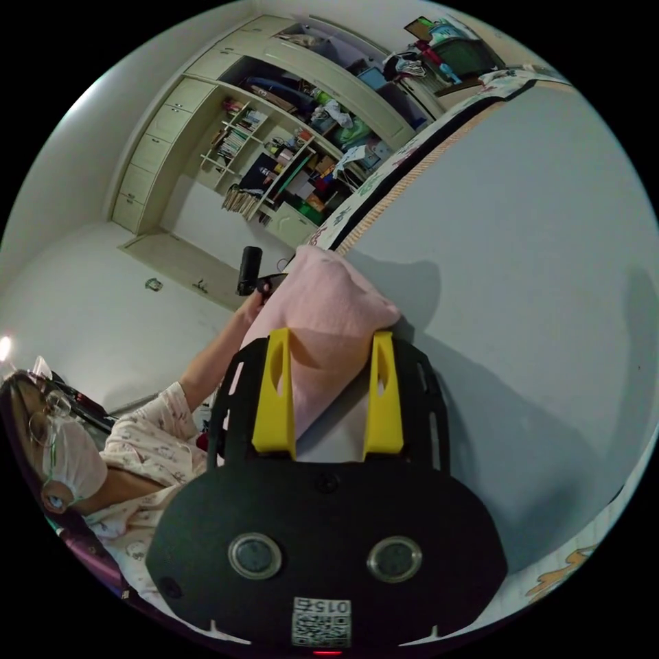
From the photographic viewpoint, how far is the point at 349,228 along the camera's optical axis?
517mm

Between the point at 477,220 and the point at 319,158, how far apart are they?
295.4cm

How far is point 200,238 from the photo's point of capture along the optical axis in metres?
2.799

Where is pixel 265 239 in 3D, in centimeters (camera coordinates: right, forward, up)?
(-114.5, 311.9, 167.3)

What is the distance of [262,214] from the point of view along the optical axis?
2447mm

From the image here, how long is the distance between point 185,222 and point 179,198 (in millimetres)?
448

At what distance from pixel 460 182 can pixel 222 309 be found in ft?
9.714

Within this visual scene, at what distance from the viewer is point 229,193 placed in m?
2.064

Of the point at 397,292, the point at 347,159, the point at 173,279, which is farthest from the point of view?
the point at 173,279

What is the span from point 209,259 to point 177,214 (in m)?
1.076

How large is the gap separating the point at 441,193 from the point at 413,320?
0.255 metres

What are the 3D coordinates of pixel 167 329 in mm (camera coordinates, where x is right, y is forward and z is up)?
(-1847, 1752, 32)

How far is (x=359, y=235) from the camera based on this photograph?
1.410 feet

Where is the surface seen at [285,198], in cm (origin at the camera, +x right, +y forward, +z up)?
(-63.7, 236.7, 193.9)

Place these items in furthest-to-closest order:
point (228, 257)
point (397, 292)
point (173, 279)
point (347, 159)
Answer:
point (228, 257)
point (173, 279)
point (347, 159)
point (397, 292)

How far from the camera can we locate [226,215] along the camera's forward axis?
104.91 inches

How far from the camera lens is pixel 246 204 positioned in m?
2.195

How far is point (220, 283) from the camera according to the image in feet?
9.368

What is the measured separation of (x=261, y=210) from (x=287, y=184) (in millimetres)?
527

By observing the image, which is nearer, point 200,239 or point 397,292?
point 397,292

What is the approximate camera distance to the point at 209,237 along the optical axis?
9.315 feet

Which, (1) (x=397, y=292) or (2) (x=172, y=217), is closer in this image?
(1) (x=397, y=292)
